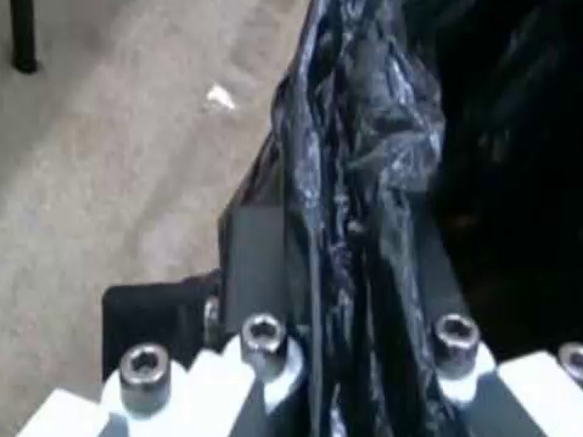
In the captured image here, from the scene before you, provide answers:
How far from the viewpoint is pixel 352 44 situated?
0.121 metres

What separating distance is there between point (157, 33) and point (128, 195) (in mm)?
230

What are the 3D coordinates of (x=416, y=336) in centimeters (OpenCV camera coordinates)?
(1.9, 1.4, 9.4)

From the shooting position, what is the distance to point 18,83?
0.634 metres

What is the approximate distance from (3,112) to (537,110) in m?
0.560

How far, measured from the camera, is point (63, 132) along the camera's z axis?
612mm

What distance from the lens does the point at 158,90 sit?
69.1 centimetres

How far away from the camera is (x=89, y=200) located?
571 millimetres

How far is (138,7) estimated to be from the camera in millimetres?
773

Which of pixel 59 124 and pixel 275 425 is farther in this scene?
pixel 59 124

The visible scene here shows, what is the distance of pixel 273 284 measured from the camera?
108 millimetres

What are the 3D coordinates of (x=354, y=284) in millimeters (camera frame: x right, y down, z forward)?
(11, 8, 104)

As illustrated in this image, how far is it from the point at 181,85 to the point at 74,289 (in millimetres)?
262

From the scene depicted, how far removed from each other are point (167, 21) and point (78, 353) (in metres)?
0.405

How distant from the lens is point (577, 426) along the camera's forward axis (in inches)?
3.01

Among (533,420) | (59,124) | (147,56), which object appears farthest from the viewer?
(147,56)

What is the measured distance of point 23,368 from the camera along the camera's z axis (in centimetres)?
45.9

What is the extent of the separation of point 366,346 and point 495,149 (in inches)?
4.68

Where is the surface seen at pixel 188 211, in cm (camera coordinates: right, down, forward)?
(-10.5, -0.6, 59.7)

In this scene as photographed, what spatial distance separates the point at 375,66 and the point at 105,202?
0.498m

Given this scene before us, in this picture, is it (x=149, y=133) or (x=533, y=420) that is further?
(x=149, y=133)

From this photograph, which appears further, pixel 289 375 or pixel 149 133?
pixel 149 133

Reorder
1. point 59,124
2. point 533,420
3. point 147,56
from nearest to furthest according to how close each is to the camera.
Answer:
1. point 533,420
2. point 59,124
3. point 147,56
